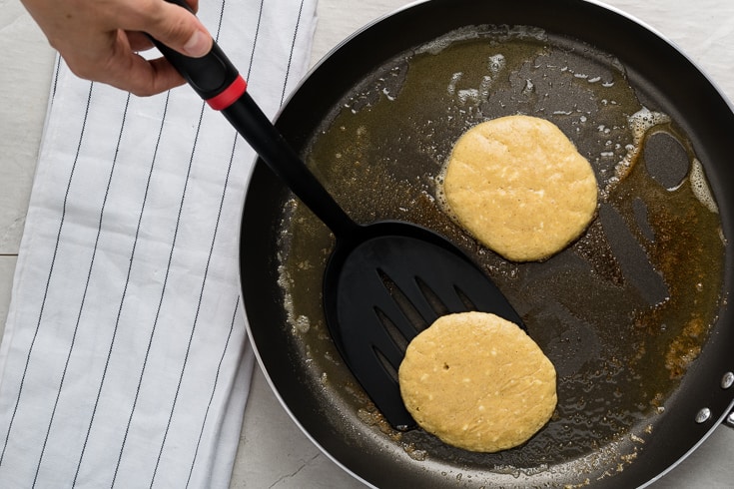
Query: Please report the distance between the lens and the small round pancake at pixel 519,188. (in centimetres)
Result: 55.7
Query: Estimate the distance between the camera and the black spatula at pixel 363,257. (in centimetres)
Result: 56.5
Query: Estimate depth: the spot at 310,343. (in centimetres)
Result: 58.0
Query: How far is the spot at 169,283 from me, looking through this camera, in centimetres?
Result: 56.3
